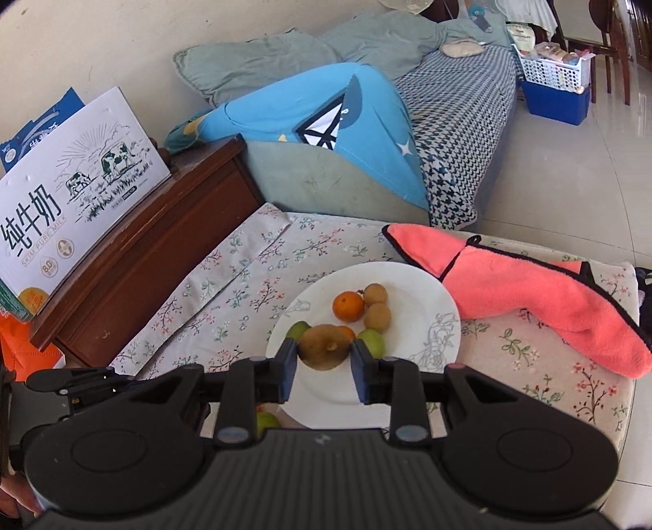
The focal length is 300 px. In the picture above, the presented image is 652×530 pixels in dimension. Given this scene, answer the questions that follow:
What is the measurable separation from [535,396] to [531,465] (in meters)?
0.220

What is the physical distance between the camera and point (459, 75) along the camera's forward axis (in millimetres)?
807

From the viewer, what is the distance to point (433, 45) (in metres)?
1.182

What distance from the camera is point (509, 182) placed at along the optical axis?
35.89 inches

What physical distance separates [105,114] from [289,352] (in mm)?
504

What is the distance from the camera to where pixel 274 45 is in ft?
2.662

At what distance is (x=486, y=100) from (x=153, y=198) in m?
0.913

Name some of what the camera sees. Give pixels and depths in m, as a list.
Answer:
- pink towel (529, 301): 0.222 m
- milk carton box (69, 212): 0.343 m
- wooden cabinet (142, 261): 0.415 m
- brown fruit (324, 352): 0.138 m
- plate (411, 285): 0.319 m

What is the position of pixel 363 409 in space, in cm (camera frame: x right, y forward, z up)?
(3.7, 24.3, -11.7)

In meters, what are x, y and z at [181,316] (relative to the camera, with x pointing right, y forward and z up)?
(-0.218, 0.434, -0.066)

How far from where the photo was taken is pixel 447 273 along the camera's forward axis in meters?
0.302

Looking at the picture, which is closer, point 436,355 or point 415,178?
point 436,355

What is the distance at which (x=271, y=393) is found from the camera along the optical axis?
0.309 feet

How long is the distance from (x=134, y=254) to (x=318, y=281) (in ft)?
0.937

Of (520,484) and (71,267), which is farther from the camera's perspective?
(71,267)

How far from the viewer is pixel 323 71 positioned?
0.334 meters

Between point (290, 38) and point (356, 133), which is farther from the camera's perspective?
point (290, 38)

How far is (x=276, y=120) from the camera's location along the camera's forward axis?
41.8cm
